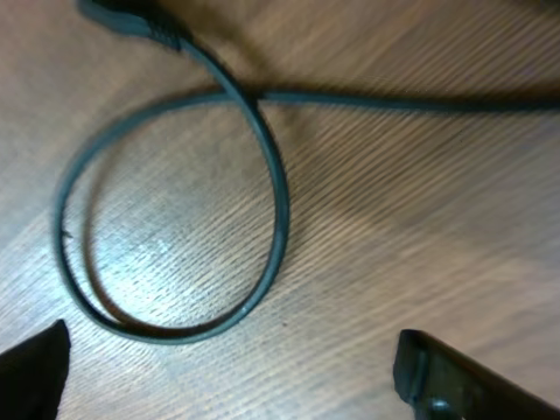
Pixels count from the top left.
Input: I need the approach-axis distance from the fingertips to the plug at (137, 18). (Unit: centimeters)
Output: 7.9cm
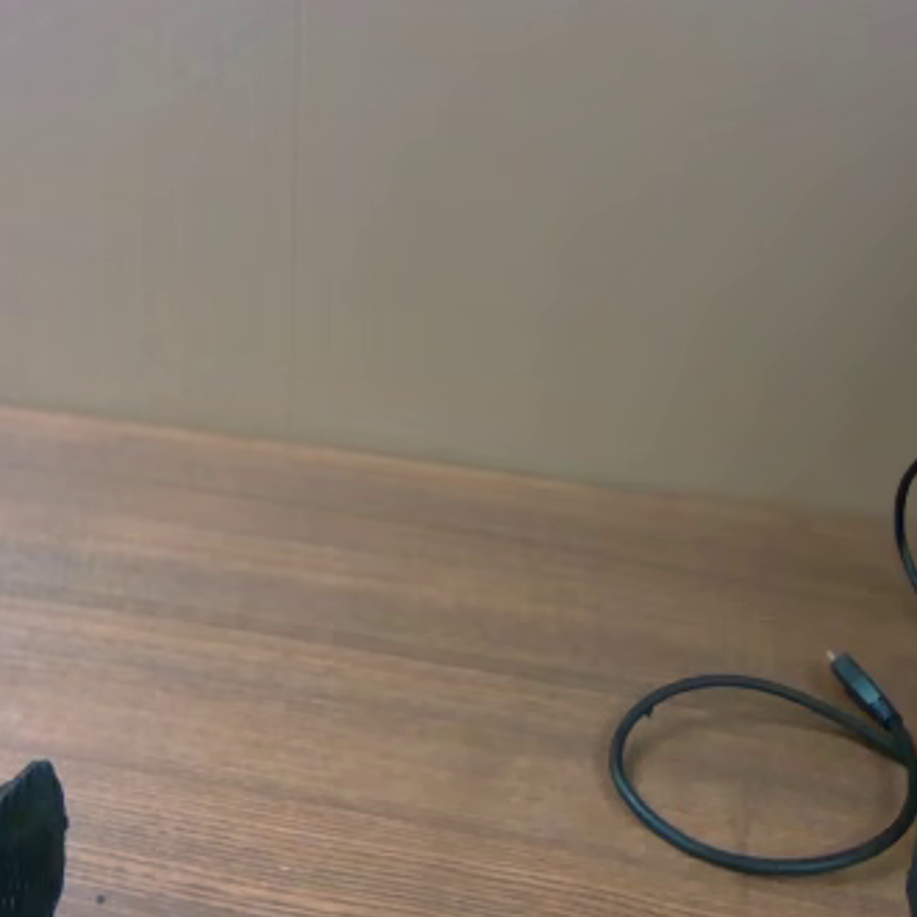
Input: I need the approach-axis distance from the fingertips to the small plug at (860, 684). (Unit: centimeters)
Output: 27.6cm
